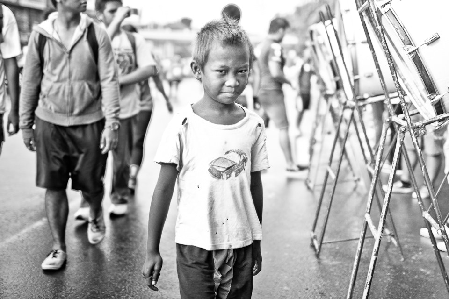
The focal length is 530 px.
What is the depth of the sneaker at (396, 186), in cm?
610.2
